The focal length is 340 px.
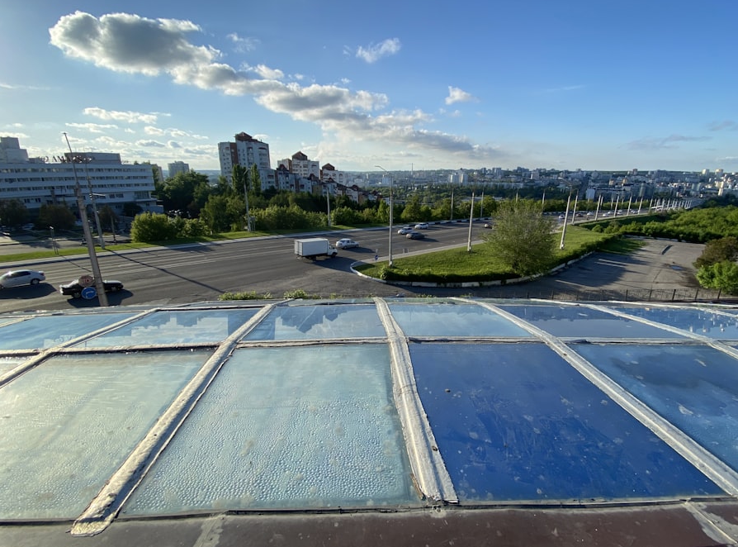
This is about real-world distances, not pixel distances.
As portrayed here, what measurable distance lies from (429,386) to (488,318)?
109 inches

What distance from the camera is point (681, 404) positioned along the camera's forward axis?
3.39m

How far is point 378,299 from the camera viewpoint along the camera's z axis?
7.44 m

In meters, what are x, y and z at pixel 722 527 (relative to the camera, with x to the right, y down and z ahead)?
(2.20, 1.57, 2.03)

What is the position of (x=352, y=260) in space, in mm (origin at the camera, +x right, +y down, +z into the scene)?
(-1460, -1202, 31731)

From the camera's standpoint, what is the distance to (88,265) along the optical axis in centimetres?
2898

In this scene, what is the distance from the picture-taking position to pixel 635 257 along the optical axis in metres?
41.5

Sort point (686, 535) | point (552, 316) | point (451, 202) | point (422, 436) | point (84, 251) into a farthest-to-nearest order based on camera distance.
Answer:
point (451, 202) → point (84, 251) → point (552, 316) → point (422, 436) → point (686, 535)

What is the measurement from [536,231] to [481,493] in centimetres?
2741

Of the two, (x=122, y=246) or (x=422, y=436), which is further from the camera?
(x=122, y=246)

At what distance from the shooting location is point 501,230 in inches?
1078

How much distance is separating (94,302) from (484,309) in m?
22.8

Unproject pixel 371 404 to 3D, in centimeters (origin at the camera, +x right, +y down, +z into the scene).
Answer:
(3, 129, 339)

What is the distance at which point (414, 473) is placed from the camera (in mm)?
2522

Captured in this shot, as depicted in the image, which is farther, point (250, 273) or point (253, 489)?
point (250, 273)

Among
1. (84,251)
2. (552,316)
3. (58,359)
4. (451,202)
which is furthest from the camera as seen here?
(451,202)

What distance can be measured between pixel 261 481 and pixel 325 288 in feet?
69.3

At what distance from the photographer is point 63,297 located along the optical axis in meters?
21.6

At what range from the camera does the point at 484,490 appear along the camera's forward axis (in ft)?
7.71

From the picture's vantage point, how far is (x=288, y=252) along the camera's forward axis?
1351 inches

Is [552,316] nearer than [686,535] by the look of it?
No

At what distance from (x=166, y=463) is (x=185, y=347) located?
213 cm

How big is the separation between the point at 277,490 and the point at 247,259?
30.9 meters
